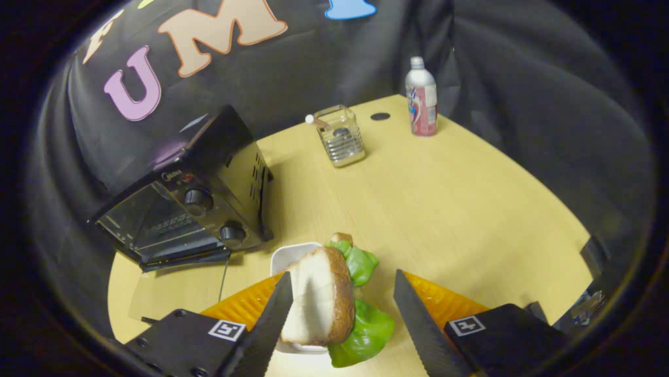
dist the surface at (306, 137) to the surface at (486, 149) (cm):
43.6
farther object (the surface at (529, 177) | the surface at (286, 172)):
surface at (286, 172)
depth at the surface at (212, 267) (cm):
29.3
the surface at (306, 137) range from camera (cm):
55.2
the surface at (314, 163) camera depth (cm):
44.6
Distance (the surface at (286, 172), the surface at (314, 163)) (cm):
6.4
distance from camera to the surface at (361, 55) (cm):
55.6
